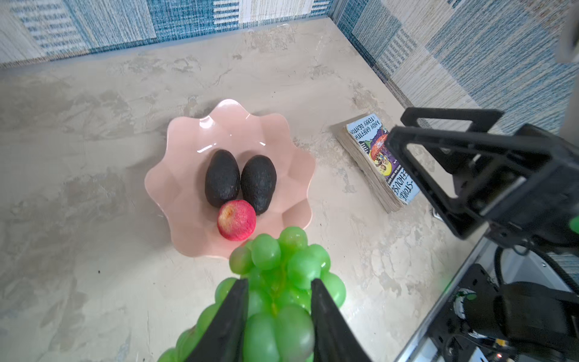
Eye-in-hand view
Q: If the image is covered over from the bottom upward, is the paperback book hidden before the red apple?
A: no
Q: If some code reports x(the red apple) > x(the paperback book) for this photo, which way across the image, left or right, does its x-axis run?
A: left
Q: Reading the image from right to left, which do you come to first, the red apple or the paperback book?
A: the paperback book
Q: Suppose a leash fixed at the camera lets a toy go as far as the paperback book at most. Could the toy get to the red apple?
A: yes
